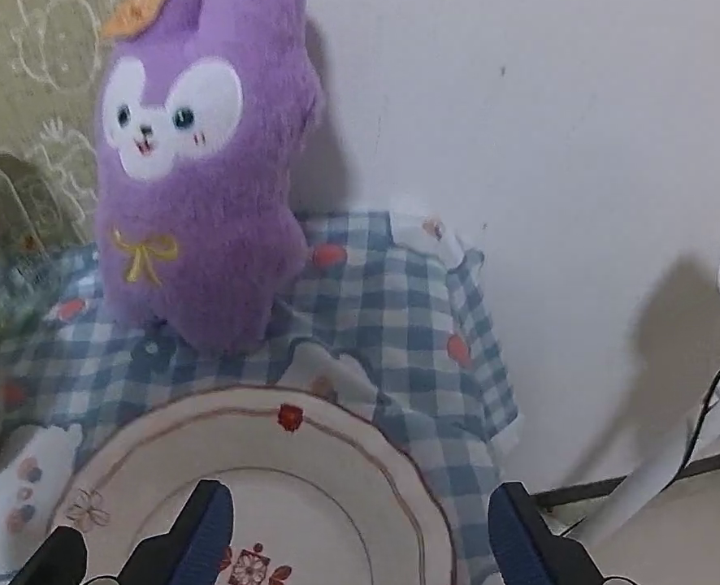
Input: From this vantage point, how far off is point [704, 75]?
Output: approximately 30.1 cm
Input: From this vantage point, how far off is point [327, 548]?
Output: approximately 19.5 cm
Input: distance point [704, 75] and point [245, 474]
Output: approximately 42.9 cm
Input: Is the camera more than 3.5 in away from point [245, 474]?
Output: yes
